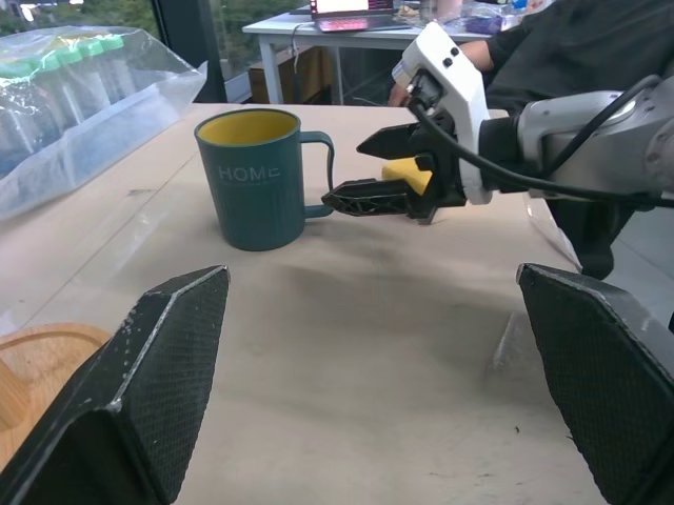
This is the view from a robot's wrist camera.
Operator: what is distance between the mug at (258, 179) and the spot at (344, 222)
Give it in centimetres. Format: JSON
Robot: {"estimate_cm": 10.0}
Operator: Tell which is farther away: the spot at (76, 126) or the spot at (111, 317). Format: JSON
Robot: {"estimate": "spot at (76, 126)"}
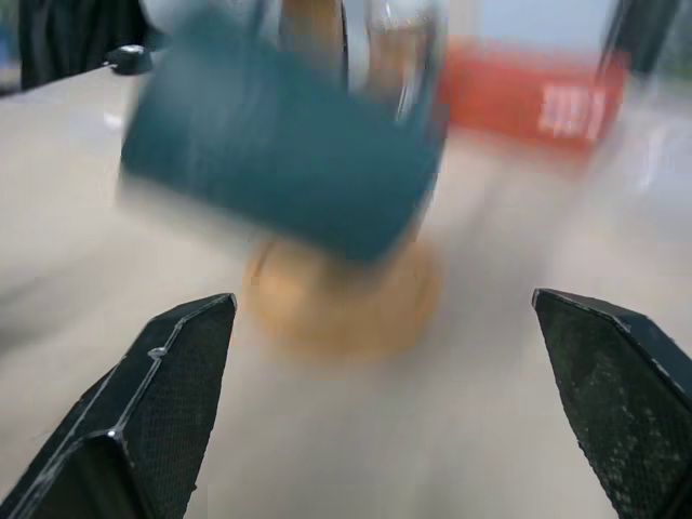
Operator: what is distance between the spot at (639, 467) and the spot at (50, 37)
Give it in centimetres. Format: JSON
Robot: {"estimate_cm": 115.2}
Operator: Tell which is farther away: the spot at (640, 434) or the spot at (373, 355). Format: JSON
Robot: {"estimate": "spot at (373, 355)"}
